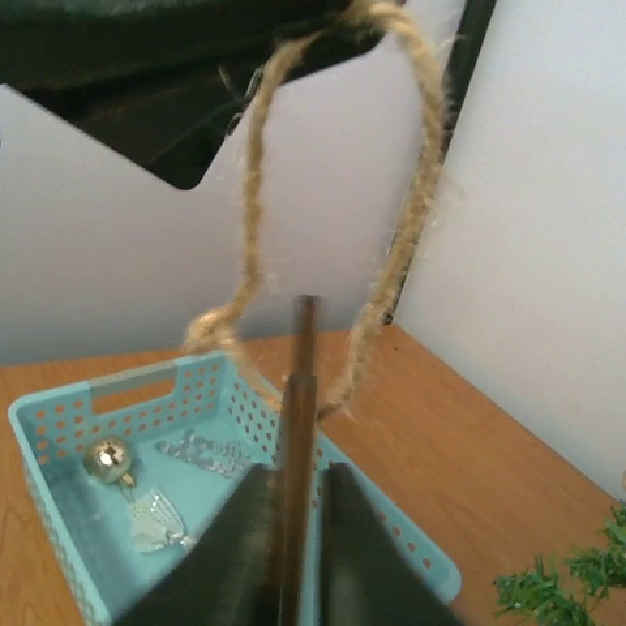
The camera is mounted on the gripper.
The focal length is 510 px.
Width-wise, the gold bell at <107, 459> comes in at 3.9cm.
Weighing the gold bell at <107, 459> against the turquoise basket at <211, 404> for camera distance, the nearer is the gold bell.
